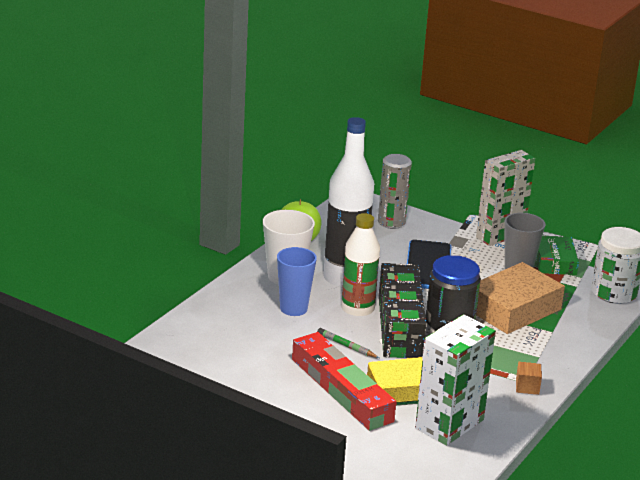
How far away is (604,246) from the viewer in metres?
2.673

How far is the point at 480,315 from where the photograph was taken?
2636 millimetres

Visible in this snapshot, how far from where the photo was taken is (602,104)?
483.4cm

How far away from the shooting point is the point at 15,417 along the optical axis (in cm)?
197.1

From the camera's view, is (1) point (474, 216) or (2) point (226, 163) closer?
(1) point (474, 216)

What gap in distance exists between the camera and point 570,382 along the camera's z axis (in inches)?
97.90

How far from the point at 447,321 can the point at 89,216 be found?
6.197 ft

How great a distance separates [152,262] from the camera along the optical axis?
405.3 cm

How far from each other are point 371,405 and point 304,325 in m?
0.298

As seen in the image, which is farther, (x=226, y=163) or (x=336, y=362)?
(x=226, y=163)

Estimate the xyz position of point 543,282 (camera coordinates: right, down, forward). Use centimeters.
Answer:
(38.3, 7.3, 265.9)

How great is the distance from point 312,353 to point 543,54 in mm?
2551

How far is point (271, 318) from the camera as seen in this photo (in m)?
2.602

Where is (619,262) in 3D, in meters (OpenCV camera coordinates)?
(0.513, 0.039, 2.660)

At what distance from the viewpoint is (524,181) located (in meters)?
2.834

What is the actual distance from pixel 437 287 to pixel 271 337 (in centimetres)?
28.5

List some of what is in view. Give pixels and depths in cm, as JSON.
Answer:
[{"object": "jar", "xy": [617, 266], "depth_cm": 266.5}]

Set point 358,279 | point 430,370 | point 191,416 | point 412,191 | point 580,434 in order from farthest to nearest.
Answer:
point 412,191 > point 580,434 > point 358,279 > point 430,370 > point 191,416
